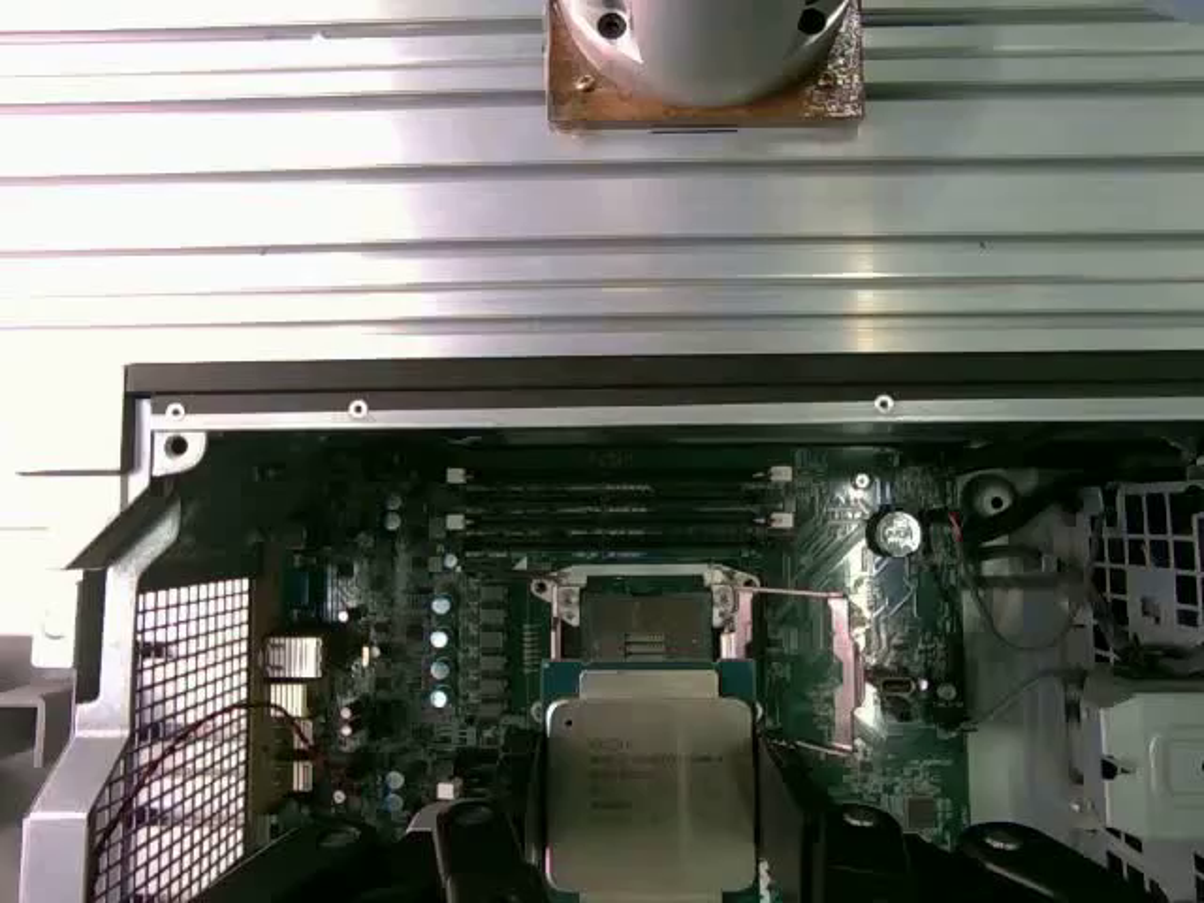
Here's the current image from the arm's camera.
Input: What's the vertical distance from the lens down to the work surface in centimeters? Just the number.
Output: 36.0
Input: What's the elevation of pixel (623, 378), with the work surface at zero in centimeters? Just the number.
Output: 16.8
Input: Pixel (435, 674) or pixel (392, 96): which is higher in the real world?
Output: pixel (435, 674)
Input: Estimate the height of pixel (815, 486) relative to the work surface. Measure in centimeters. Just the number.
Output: 1.7
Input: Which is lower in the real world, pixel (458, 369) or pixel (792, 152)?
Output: pixel (792, 152)
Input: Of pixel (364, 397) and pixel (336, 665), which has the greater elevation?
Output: pixel (364, 397)
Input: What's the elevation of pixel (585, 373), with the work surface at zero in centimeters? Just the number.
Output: 16.8
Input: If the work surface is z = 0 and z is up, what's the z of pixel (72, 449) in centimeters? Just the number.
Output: 16.7
